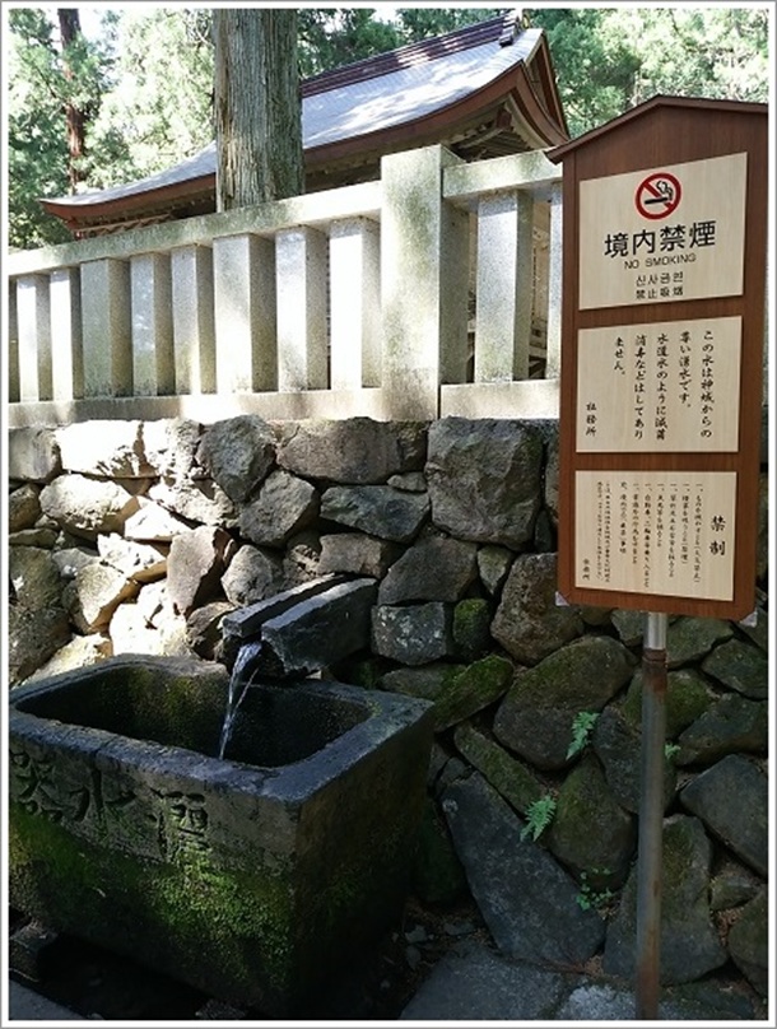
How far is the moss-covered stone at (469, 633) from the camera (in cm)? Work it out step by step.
Opposite edges: (471, 598), (471, 661)
True size ≈ 21.2 cm
Apparent size = 661 − 598 = 63 px
Focal length ≈ 770 px
Depth = focal length × true size ÷ apparent size = 770 × 21.2 ÷ 63 = 259.1 cm
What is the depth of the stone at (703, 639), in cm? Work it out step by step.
Opposite edges: (666, 654), (732, 631)
True size ≈ 20.1 cm
Apparent size = √((732 − 666)² + (654 − 631)²) = 70 px
Depth = focal length × true size ÷ apparent size = 770 × 20.1 ÷ 70 = 221.1 cm
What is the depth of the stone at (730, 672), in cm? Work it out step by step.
Opposite edges: (702, 663), (767, 696)
True size ≈ 20.6 cm
Apparent size = √((767 − 702)² + (696 − 663)²) = 73 px
Depth = focal length × true size ÷ apparent size = 770 × 20.6 ÷ 73 = 217.3 cm
